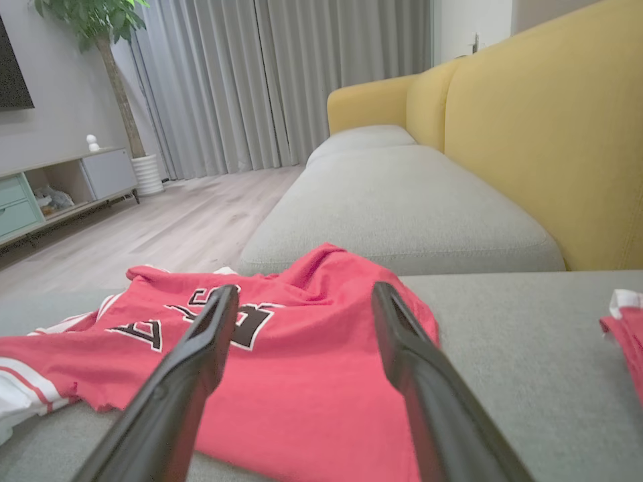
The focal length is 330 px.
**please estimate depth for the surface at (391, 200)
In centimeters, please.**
Approx. 68.9cm

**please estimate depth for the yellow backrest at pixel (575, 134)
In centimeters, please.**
Approx. 53.8cm

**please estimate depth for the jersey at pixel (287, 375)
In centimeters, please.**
Approx. 23.9cm

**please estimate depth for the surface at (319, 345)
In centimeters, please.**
Approx. 26.0cm

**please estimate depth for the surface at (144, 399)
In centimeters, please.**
Approx. 6.5cm

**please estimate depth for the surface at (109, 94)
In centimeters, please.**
Approx. 306.9cm

